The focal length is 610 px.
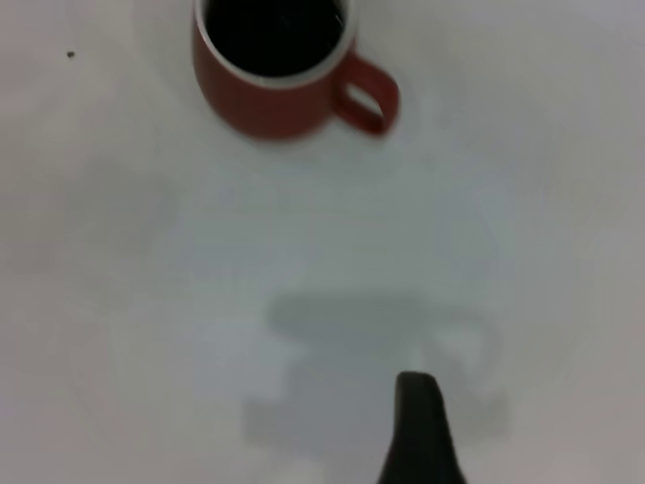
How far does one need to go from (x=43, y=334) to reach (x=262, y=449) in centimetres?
14.8

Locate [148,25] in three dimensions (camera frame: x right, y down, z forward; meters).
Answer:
(-0.109, -0.144, 0.402)

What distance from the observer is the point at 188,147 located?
0.395 meters

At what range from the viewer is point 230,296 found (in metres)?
0.385

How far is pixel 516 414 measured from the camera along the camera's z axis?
1.306ft

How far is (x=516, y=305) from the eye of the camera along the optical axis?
1.338ft

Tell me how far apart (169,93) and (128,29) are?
0.049 meters

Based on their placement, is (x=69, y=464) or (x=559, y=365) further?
(x=559, y=365)

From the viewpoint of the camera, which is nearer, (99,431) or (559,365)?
(99,431)

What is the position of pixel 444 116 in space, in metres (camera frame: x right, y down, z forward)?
(0.087, -0.089, 0.419)

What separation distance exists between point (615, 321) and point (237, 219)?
26.1 centimetres

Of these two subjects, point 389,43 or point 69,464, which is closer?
point 69,464

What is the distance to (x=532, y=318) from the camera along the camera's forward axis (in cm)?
40.8

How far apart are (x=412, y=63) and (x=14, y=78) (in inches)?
10.14

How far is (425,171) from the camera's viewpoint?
41.2cm

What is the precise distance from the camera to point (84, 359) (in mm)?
369

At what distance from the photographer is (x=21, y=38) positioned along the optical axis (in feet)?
1.283

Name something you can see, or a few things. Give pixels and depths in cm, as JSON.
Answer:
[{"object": "cup", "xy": [267, 102], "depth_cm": 33.4}]
